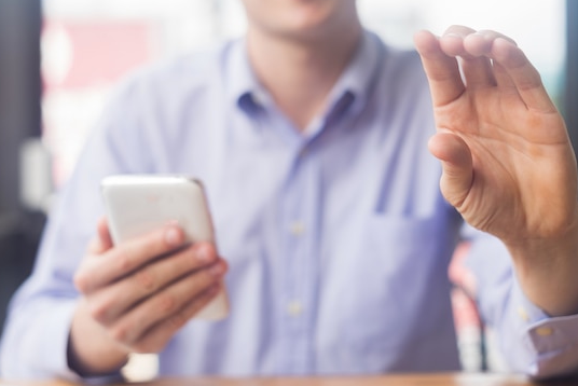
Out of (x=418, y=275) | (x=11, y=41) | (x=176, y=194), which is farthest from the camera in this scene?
(x=11, y=41)

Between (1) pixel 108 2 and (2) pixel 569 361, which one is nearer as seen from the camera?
(2) pixel 569 361

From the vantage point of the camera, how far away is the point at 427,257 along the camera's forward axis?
4.53 ft

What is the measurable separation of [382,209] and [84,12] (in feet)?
6.09

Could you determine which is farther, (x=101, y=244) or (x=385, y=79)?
(x=385, y=79)

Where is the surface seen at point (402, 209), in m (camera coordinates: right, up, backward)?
(0.21, -0.03, -1.40)

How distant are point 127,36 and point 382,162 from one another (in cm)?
173

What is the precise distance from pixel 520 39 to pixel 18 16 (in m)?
1.81

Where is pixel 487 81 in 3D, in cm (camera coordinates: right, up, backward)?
(22, 12, -85)

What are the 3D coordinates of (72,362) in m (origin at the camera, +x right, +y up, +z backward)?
(-0.32, -0.25, -1.13)

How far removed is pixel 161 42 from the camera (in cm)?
286

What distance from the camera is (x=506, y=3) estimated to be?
2767mm

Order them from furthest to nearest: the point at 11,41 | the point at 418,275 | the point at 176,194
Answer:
the point at 11,41 → the point at 418,275 → the point at 176,194

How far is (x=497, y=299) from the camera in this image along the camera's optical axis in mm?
1168

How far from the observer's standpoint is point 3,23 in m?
2.65

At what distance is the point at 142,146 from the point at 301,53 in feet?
1.18

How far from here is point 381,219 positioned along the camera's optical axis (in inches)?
53.8

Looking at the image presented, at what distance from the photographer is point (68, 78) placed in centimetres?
283

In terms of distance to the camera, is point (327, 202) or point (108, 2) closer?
point (327, 202)

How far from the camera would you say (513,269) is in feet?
3.24

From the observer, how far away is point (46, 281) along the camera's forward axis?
1.36 m

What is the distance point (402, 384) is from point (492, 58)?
47 centimetres

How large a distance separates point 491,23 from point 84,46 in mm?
1508
